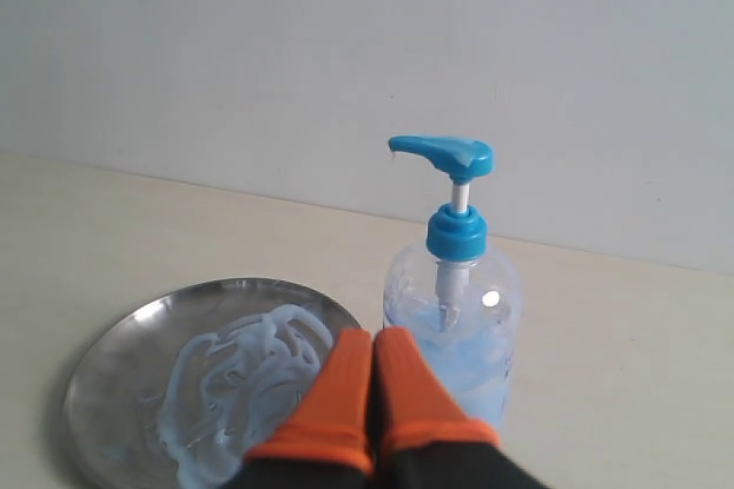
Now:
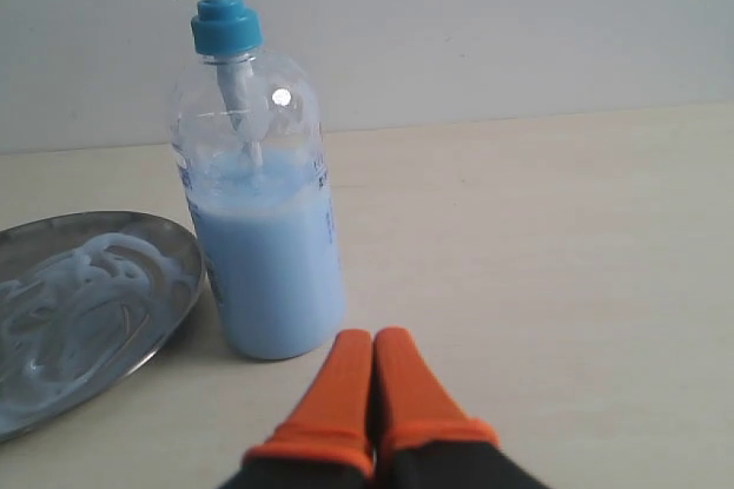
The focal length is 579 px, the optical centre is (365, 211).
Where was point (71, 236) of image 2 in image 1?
[263, 299]
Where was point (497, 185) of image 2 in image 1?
[669, 355]
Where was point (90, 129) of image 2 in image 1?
[288, 184]
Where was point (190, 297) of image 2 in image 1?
hidden
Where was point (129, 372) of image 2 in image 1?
hidden
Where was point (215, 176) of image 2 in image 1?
hidden
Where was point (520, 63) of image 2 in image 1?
[721, 219]
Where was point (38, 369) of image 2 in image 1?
[226, 438]
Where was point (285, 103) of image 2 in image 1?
[493, 304]
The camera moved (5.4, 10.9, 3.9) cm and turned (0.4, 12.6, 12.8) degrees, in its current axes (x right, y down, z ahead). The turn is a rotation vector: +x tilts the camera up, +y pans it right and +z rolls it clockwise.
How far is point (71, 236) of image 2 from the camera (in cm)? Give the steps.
In image 1: (263, 299)
Lens distortion: small
With the camera's turn undone = (263, 299) rotated by (-0.4, -12.6, -12.8) degrees = (150, 345)
Parallax in y = 345 - 236 = 109 px
Pixels from centre = 345 - 211 = 134 px
Depth = (focal length * move down - pixels from centre * move ahead) / parallax = (579 * 10.9 - 134 * 3.9) / 109 = (6311.1 - 522.6) / 109 = 5788.5 / 109 = 53.1 cm
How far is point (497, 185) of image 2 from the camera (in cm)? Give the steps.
In image 1: (669, 355)
Lens distortion: small
With the camera's turn undone = (669, 355) rotated by (-0.4, -12.6, -12.8) degrees = (544, 295)
Parallax in y = 295 - 185 = 110 px
Pixels from centre = 295 - 211 = 84 px
Depth = (focal length * move down - pixels from centre * move ahead) / parallax = (579 * 10.9 - 84 * 3.9) / 110 = (6311.1 - 327.6) / 110 = 5983.5 / 110 = 54.4 cm
